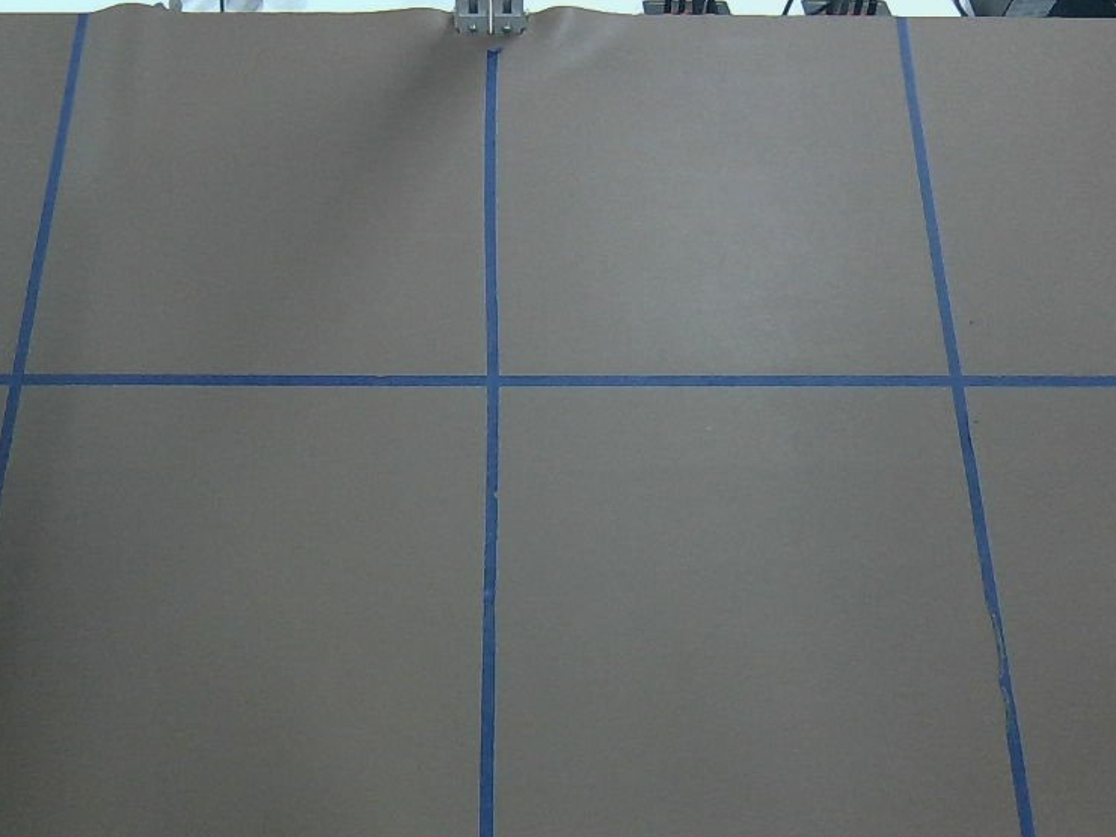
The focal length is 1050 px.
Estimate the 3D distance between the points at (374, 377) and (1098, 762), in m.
0.645
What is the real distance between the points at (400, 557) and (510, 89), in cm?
48.2
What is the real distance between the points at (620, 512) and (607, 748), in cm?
19.1
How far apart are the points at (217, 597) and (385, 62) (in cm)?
54.8
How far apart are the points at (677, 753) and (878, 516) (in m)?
0.258
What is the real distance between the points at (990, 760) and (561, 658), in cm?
33.0
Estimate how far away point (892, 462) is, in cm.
88.1
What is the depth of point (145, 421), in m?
0.888
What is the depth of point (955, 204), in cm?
97.2
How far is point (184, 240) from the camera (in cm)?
94.3
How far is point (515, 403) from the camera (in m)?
0.894
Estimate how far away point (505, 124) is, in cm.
99.6
